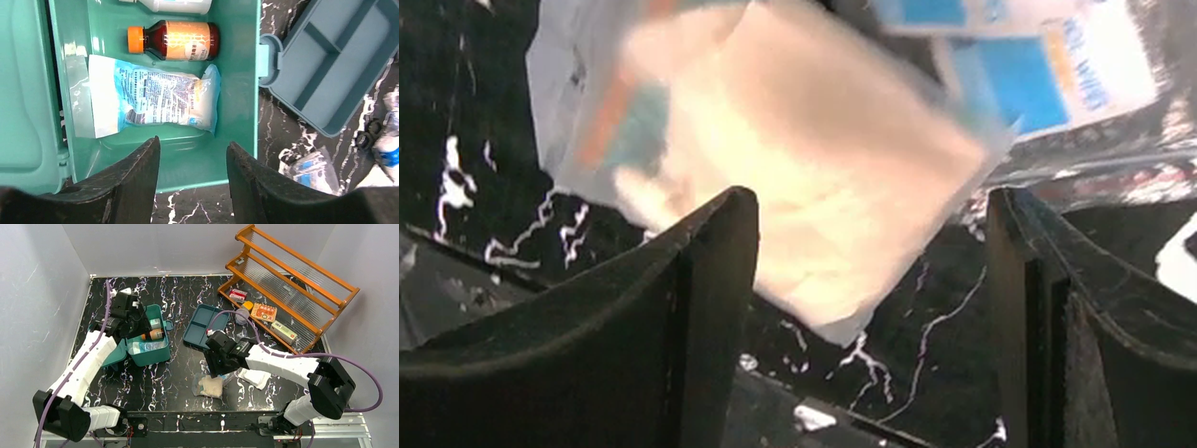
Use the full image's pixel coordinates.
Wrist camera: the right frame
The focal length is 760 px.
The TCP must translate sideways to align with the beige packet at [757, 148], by 3.1 cm left.
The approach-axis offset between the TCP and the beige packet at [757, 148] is 3.5 cm.
